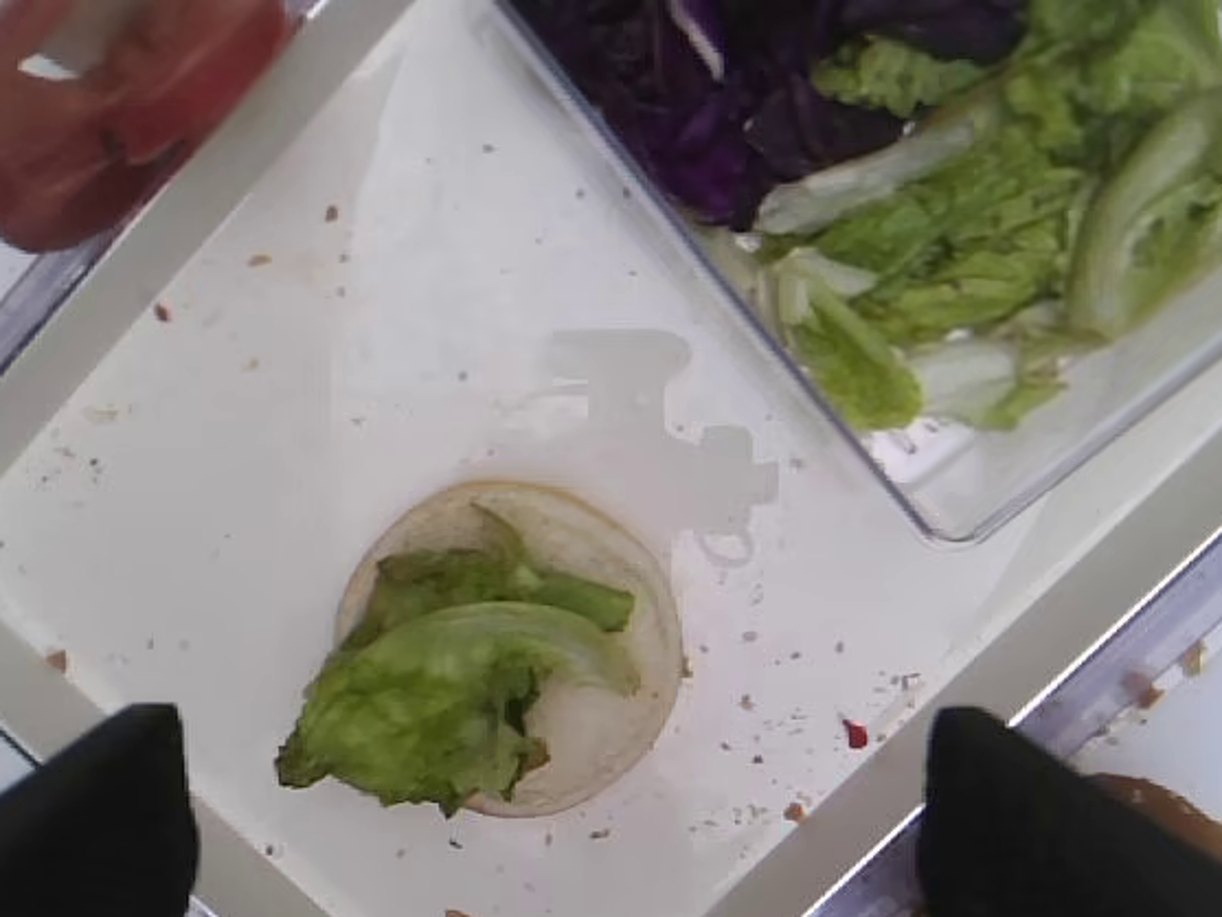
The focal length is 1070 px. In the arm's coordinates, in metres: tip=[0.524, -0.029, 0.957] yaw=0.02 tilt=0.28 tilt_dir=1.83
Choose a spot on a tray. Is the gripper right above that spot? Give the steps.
Tray: pixel (139, 461)
Spot straight below the gripper: (595, 549)
Gap right in the picture: about -0.129 m
Gap up in the picture: about 0.021 m
Picture right, in the arm's axes = (cos(yaw), sin(yaw)) = (cos(0.02), sin(0.02)) = (1.000, 0.020)
Picture up, in the arm's axes = (-sin(yaw), cos(yaw)) = (-0.020, 1.000)
Move = gap right * picture right + gap up * picture up = -0.129 * (1.000, 0.020) + 0.021 * (-0.020, 1.000) = (-0.129, 0.018) m
Target = tip + move = (0.524, -0.029) + (-0.129, 0.018) = (0.395, -0.011) m
Distance to move = sqrt((-0.129)^2 + 0.018^2) = 0.130 m
Lined up (within 0.02 m)? 0.130 >= 0.02, so no
